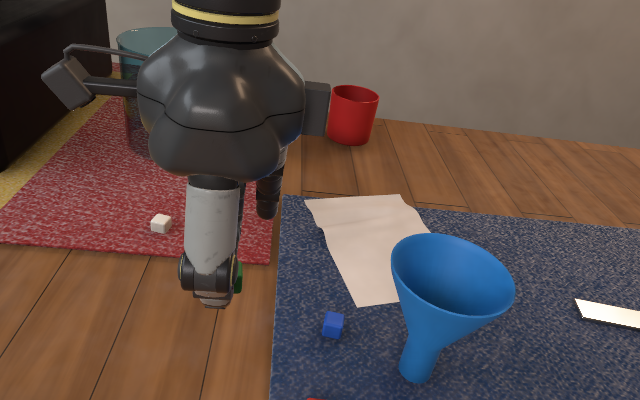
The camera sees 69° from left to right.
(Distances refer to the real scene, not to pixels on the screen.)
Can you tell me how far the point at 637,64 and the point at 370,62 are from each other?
1.609 meters

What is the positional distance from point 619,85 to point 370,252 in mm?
2962

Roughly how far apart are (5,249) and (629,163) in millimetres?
1135

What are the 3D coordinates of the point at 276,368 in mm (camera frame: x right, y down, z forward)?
(-41, 157, 432)

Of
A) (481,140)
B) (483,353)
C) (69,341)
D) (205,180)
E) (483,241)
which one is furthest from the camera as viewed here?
(481,140)

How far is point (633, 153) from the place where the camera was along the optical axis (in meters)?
1.050

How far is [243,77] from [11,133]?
549mm

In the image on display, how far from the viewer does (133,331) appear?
0.454 metres

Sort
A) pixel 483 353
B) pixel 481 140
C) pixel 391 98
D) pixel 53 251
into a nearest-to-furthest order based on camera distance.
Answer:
1. pixel 483 353
2. pixel 53 251
3. pixel 481 140
4. pixel 391 98

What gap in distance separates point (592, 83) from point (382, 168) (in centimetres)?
262.6

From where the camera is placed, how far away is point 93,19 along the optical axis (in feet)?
2.850

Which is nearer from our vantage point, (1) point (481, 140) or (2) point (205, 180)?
(2) point (205, 180)

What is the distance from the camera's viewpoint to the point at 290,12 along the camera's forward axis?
255.1 centimetres

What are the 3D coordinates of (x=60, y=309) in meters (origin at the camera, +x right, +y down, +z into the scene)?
(-0.260, 0.110, 0.464)

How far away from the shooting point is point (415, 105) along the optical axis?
9.413 feet

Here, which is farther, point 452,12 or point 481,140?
point 452,12

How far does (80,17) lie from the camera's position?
81.4 centimetres

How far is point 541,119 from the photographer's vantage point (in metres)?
2.948

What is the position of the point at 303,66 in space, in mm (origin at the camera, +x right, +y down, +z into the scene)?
(-97, -784, 2715)

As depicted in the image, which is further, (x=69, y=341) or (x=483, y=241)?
(x=483, y=241)

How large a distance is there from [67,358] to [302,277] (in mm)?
248

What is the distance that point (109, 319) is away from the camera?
462 millimetres

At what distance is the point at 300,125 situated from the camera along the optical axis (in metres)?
0.284
